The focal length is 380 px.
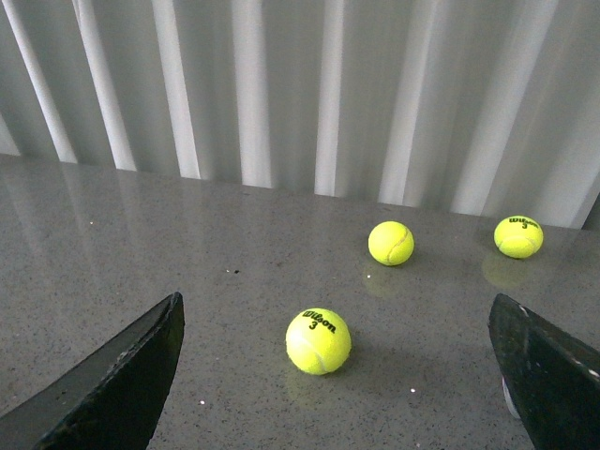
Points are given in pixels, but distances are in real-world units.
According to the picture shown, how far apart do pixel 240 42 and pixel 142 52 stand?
189mm

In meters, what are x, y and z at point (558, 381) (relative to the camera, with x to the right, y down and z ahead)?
(0.053, 0.031, 0.076)

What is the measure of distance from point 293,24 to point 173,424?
1.914ft

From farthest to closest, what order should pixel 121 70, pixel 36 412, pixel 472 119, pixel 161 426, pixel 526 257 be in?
pixel 121 70 → pixel 472 119 → pixel 526 257 → pixel 161 426 → pixel 36 412

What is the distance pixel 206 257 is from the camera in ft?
1.838

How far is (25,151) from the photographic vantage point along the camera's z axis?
0.865 metres

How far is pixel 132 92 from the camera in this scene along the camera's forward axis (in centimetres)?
72.1

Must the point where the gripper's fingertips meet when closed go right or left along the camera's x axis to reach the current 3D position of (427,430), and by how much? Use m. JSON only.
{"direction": "right", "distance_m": 0.109}

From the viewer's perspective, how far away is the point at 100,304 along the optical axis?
1.523ft

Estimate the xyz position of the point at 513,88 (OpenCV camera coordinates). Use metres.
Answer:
(0.343, -0.228, 0.595)

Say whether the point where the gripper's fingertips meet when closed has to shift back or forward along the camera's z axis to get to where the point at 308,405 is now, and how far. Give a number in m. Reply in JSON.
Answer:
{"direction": "forward", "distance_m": 0.257}

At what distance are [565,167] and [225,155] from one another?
0.620 meters

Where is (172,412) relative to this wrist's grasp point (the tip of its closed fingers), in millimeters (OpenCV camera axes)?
(-127, 149, 245)

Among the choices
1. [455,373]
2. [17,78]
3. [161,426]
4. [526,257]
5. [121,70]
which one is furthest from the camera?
[17,78]

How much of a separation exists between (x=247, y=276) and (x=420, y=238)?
30.4 cm

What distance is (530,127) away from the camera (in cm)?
62.0

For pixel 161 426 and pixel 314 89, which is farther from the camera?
pixel 314 89

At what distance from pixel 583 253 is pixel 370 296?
0.408 meters

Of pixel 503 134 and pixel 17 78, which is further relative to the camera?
pixel 17 78

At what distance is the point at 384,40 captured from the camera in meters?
0.591

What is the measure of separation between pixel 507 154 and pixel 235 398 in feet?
1.937

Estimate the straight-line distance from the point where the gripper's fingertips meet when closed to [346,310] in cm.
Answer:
38.4

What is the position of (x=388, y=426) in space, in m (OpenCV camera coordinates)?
(0.083, 0.181, 0.345)

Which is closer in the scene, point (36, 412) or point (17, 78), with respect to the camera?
point (36, 412)

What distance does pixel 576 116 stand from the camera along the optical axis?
599 mm

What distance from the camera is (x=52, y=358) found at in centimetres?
39.2

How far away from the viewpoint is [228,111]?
0.701 metres
